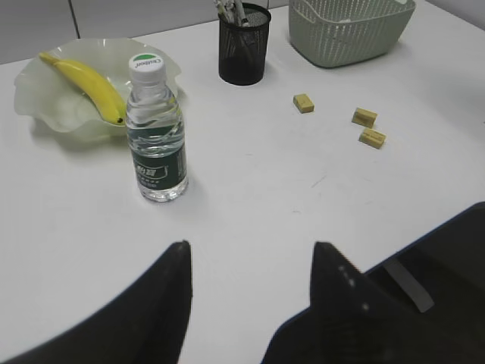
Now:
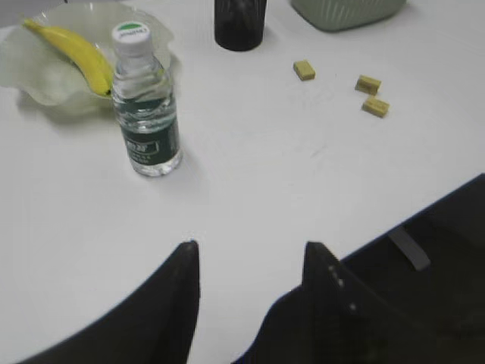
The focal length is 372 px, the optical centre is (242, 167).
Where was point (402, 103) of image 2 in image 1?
[397, 134]
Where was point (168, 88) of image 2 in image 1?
[178, 115]
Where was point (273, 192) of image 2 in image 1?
[276, 216]
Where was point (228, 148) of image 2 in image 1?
[232, 174]
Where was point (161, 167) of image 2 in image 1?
[167, 192]
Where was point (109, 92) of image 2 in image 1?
[121, 120]
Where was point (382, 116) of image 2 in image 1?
[379, 147]
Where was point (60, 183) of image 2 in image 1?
[70, 206]
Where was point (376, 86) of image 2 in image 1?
[372, 118]
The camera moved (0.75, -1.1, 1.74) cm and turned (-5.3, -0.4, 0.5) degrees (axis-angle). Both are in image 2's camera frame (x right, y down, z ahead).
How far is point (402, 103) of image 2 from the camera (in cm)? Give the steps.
Match in image 1: (397, 134)
Lens distortion: small
With the camera's turn undone = (397, 134) rotated by (5.3, 0.4, -0.5) degrees = (402, 97)
Shift in y = 97 − 103 = -6 px, too small to triangulate
Depth by eye ≈ 52.0 cm
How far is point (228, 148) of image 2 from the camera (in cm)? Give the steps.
Match in image 1: (232, 174)
Lens distortion: small
With the camera's turn undone = (232, 174) rotated by (5.3, 0.4, -0.5) degrees = (234, 140)
Shift in y = 140 − 148 = -8 px, too small to triangulate
Depth by eye ≈ 45.1 cm
